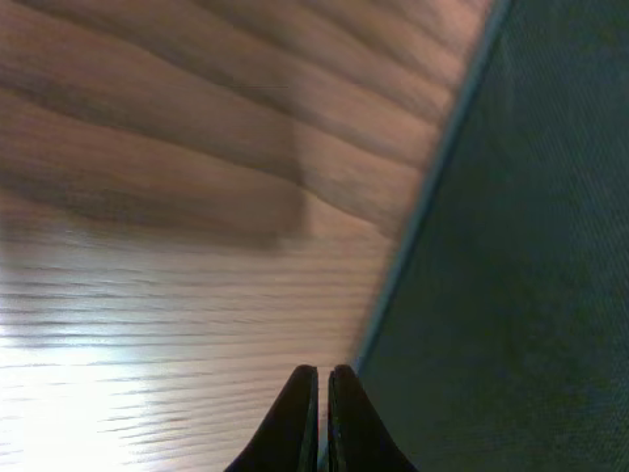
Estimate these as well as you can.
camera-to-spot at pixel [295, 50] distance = 10.0 cm
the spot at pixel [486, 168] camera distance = 12.9 cm
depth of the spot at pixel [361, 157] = 12.0 cm
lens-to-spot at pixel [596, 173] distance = 10.7 cm
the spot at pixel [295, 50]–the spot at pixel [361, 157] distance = 3.4 cm
